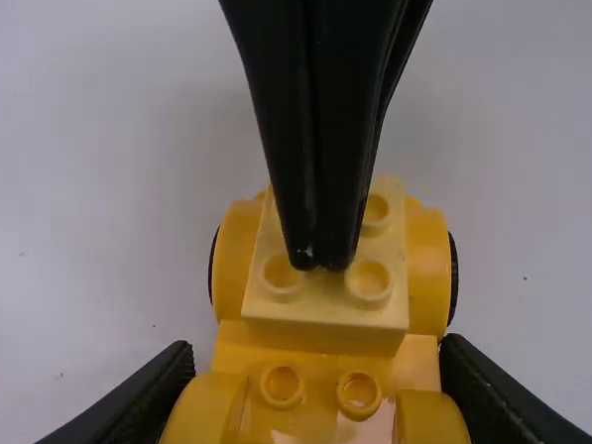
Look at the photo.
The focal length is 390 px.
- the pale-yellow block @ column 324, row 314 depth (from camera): 3 inches.
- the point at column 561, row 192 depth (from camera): 5 inches.
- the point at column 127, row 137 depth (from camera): 7 inches.
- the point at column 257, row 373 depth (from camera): 3 inches.
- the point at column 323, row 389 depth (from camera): 3 inches.
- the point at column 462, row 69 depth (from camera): 7 inches.
